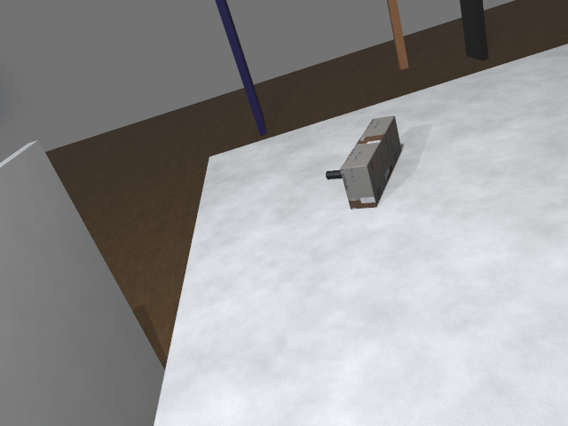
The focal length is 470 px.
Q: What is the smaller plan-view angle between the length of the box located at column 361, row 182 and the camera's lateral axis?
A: 67°
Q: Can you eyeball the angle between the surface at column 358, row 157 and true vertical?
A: 90°
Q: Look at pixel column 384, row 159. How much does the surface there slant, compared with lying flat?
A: 90°
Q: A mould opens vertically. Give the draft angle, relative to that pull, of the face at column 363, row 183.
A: 0°
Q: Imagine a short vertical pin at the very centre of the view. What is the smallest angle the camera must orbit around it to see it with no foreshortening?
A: 25°
